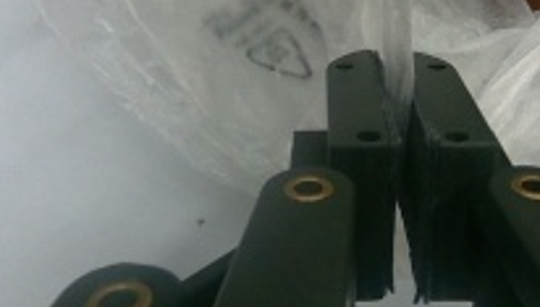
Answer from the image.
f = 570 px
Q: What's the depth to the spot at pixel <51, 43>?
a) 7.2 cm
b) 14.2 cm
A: b
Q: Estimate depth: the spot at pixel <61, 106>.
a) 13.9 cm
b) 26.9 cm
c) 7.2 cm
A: a
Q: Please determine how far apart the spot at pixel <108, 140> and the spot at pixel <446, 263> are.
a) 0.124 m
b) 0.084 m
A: b
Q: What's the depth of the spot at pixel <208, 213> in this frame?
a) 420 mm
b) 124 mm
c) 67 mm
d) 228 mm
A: b
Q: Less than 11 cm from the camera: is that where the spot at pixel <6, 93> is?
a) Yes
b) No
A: b
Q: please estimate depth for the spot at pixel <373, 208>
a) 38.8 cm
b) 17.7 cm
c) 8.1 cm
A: c
